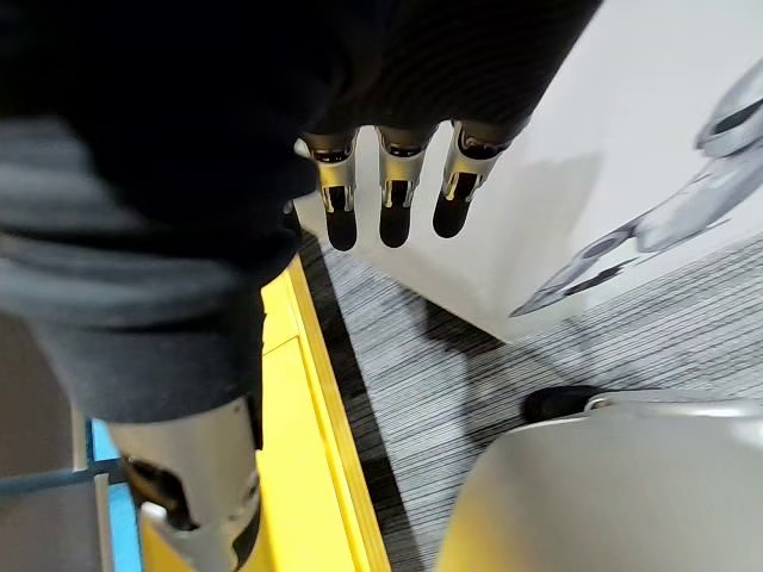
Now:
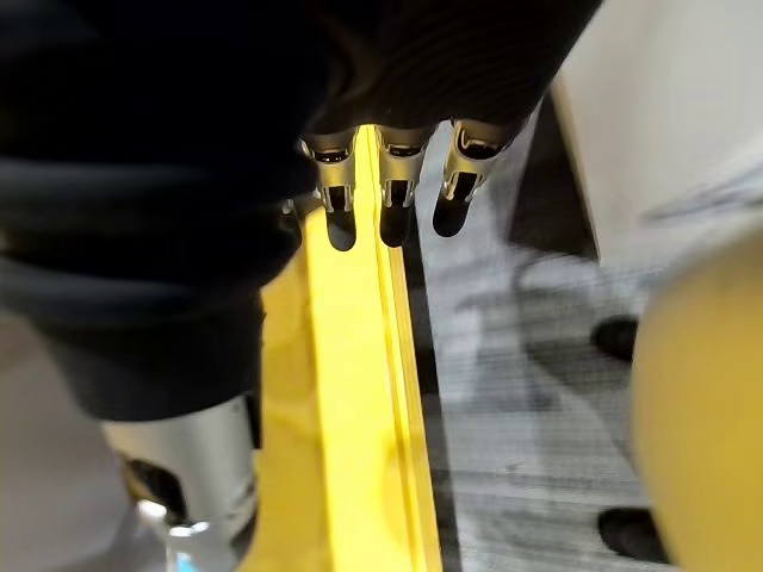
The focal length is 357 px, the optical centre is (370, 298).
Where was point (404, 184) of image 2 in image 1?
on the gripper
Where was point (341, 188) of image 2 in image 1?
on the gripper
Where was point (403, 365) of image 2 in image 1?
[350, 489]
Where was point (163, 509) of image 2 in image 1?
on the gripper
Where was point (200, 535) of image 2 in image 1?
on the gripper
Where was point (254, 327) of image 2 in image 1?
on the gripper
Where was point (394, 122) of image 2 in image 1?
on the gripper
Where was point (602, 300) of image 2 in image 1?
[521, 379]
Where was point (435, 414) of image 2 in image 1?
[403, 528]
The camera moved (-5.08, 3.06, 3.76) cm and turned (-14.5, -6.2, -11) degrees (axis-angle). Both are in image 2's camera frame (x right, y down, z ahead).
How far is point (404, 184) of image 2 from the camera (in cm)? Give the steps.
Same point in image 1: it moves with the camera, so can't triangulate
Estimated depth ~ 12.6 cm
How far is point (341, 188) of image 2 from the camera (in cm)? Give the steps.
Same point in image 1: it moves with the camera, so can't triangulate
Estimated depth ~ 12.7 cm
